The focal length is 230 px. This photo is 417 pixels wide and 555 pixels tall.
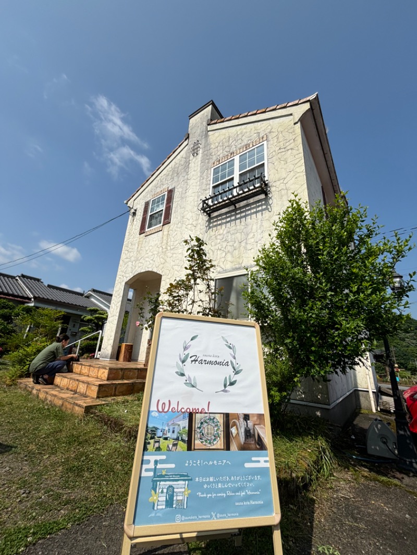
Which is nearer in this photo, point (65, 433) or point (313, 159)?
point (65, 433)

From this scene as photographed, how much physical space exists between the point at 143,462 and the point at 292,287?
9.73 feet

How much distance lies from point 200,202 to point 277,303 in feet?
16.2

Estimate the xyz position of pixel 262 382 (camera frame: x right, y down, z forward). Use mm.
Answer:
(489, 953, 2051)

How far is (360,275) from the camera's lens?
333 centimetres

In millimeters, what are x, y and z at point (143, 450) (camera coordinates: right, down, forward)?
(-453, 1211, 1580)

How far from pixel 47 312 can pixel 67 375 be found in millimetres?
5193

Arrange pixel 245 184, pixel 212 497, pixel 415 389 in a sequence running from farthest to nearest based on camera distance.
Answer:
pixel 245 184 > pixel 415 389 > pixel 212 497

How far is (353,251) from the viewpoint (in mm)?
3736

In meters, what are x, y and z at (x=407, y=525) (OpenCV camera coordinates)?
(2.07, 2.58, 2.36)

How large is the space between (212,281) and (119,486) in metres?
4.49

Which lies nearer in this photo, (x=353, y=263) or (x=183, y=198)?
(x=353, y=263)

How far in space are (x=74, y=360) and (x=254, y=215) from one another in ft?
20.8

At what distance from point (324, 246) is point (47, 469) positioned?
15.3ft

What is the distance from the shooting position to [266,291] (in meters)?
4.87

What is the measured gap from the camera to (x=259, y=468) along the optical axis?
5.57 feet

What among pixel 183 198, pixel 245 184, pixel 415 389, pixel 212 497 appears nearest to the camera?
pixel 212 497

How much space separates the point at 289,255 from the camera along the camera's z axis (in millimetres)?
3900

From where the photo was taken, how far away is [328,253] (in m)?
3.65

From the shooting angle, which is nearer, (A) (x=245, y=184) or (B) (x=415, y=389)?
(B) (x=415, y=389)

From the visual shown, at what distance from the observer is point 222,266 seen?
619 centimetres

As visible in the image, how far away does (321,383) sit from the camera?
4.21 m

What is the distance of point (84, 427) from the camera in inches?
140
